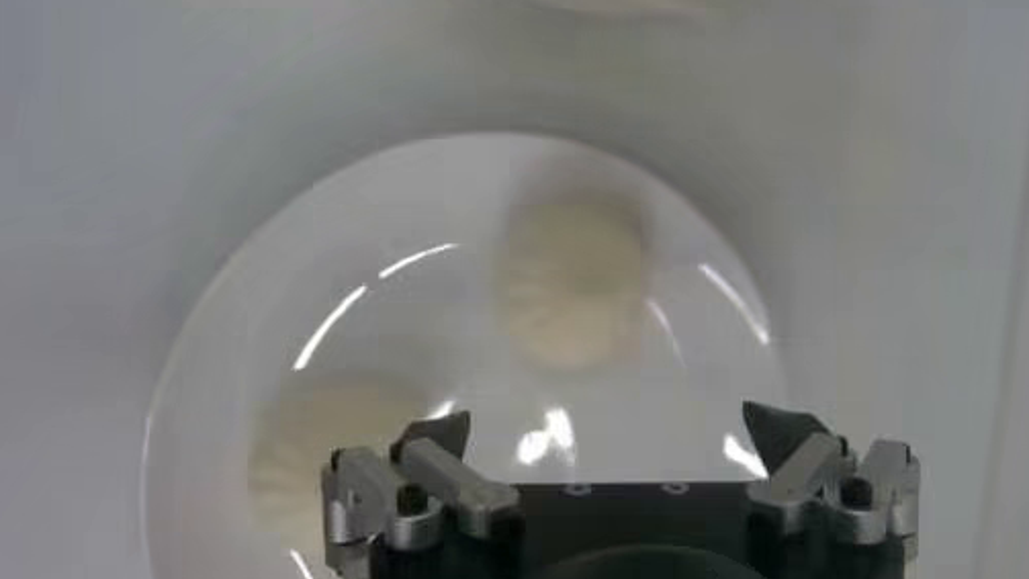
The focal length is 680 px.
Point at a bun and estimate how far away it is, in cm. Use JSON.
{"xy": [573, 279], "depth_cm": 35.7}
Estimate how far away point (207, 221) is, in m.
0.306
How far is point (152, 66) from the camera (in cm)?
29.7
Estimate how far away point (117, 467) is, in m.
0.296
